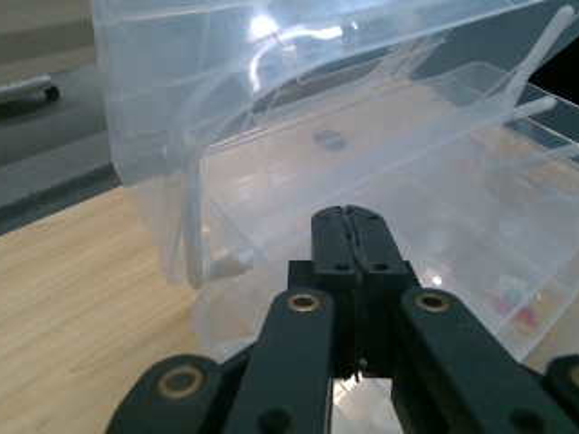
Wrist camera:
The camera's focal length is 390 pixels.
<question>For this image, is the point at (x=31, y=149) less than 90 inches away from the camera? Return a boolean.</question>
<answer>true</answer>
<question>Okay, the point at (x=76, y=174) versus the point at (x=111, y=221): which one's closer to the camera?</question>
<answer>the point at (x=111, y=221)</answer>
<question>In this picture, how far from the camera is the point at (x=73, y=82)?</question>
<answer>around 70.8 inches</answer>
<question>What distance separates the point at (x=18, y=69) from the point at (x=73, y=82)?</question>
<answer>around 27.4 inches</answer>
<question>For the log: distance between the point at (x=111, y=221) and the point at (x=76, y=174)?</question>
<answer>around 43.2 inches</answer>
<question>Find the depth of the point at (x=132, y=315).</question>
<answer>around 13.7 inches</answer>
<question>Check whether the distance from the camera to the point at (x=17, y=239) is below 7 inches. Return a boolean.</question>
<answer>false</answer>
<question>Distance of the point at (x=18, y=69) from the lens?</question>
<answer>around 45.5 inches</answer>
